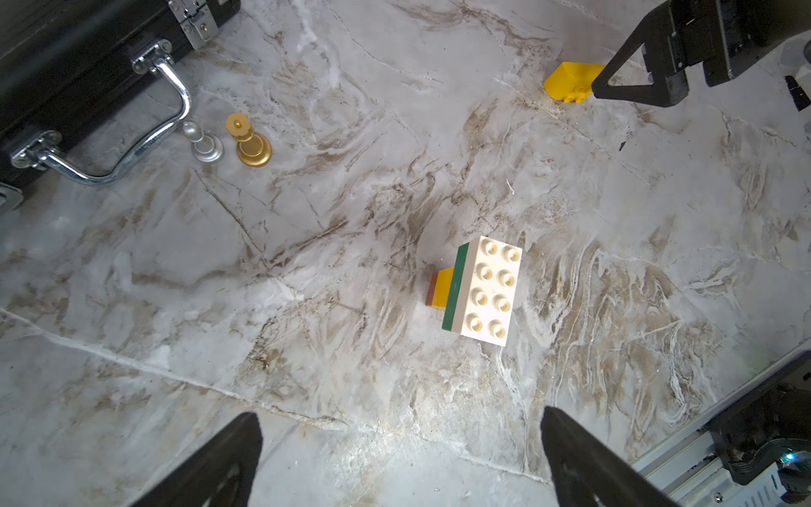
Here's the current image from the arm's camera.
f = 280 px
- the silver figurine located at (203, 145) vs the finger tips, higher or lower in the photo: Higher.
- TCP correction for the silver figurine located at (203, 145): Left: 16.7 cm; up: 6.3 cm.
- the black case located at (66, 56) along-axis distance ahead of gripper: 16.6 cm.
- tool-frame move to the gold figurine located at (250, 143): Left: 12.6 cm; up: 6.4 cm; forward: 19.4 cm.
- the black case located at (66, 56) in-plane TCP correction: Left: 22.2 cm; up: 11.8 cm.
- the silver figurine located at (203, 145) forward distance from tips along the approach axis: 19.6 cm.
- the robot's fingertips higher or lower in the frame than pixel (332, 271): Lower.
